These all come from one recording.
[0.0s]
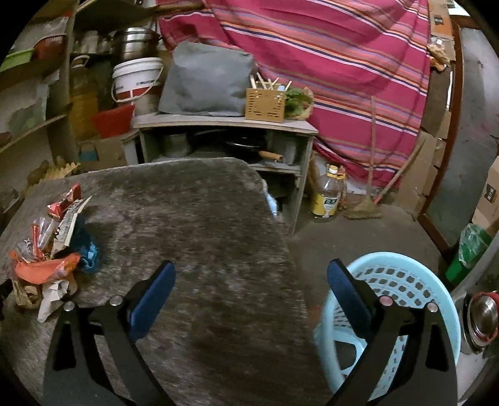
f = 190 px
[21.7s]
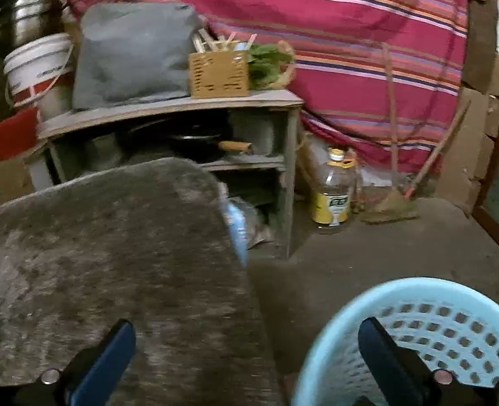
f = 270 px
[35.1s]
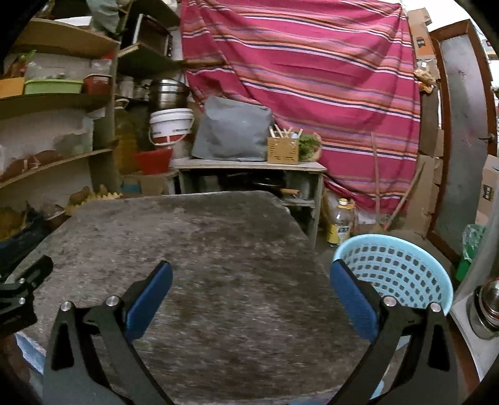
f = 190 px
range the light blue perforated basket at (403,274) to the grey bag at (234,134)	936 mm
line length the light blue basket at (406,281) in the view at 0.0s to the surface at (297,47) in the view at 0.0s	1126 mm
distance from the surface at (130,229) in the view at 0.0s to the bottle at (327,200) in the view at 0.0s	973 mm
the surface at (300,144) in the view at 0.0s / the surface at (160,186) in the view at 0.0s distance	600 mm
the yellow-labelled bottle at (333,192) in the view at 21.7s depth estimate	1007 mm
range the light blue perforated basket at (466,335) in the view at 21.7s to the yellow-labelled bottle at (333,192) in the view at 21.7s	840 mm
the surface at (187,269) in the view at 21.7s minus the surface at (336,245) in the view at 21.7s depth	-780 mm
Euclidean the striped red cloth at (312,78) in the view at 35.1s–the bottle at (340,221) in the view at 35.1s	975 mm
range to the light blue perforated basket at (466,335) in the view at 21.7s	189 mm
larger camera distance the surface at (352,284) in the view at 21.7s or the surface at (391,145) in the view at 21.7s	The surface at (391,145) in the view at 21.7s
